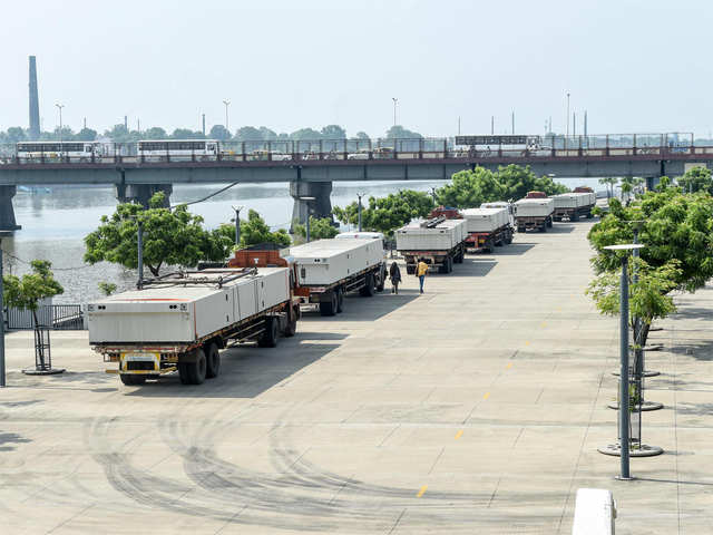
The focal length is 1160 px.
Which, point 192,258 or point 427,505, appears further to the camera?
point 192,258

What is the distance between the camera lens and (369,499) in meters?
21.5

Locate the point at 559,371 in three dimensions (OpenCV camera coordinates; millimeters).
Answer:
(6102, 3126, 34688)

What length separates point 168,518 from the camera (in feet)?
67.5

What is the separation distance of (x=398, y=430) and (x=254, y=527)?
761cm

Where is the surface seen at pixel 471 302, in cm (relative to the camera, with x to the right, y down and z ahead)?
(528, 161, 5294)

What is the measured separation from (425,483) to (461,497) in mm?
1182

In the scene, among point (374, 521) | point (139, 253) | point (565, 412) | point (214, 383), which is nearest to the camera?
point (374, 521)

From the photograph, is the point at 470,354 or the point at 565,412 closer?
the point at 565,412

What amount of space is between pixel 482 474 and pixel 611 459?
116 inches

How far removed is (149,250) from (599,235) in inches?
877

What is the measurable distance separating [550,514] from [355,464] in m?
5.05

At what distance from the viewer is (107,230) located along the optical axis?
53.7m

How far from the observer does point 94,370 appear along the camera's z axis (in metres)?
36.8

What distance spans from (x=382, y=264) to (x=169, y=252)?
475 inches

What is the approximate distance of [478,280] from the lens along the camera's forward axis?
6334 centimetres

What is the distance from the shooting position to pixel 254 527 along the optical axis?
2000 centimetres

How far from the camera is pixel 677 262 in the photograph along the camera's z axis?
3462cm

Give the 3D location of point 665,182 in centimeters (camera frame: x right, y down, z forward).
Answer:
(1201, -331, 4491)

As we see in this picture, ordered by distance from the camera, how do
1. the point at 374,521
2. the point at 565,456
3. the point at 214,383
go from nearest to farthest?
the point at 374,521 → the point at 565,456 → the point at 214,383

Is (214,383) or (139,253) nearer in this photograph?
(214,383)

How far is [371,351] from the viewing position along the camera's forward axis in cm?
3922

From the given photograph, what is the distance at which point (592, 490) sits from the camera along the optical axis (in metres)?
13.3
